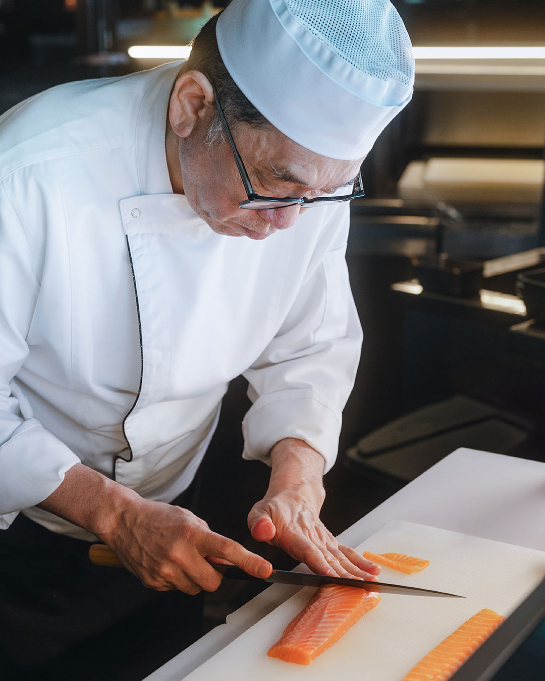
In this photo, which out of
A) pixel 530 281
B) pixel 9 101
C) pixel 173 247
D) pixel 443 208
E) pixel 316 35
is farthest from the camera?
pixel 443 208

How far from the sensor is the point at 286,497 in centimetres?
123

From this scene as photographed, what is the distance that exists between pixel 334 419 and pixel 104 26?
3.35 meters

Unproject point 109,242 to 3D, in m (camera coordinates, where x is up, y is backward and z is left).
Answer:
(0.15, -1.19, 0.26)

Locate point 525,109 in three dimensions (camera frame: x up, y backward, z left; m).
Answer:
(1.12, -3.66, -1.23)

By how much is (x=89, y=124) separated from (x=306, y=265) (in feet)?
1.50

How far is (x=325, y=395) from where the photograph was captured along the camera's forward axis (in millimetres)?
1429

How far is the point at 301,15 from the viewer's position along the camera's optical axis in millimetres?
987

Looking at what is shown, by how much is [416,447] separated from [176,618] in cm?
171

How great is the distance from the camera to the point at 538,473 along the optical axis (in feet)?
4.53

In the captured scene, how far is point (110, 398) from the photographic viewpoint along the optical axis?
4.22 ft

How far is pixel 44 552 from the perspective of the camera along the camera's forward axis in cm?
143

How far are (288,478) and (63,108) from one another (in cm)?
70

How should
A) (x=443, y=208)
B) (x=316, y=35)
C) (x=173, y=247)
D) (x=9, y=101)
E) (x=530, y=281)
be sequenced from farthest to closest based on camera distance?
1. (x=443, y=208)
2. (x=9, y=101)
3. (x=530, y=281)
4. (x=173, y=247)
5. (x=316, y=35)

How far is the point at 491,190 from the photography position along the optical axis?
11.5ft

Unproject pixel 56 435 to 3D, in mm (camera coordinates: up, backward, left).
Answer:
(-170, -1354, 389)

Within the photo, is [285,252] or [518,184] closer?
[285,252]

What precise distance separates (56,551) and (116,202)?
0.68m

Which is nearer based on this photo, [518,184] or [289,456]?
[289,456]

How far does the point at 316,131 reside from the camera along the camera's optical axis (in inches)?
39.6

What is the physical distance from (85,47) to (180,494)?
327cm

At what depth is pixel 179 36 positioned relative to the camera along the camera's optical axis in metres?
3.32
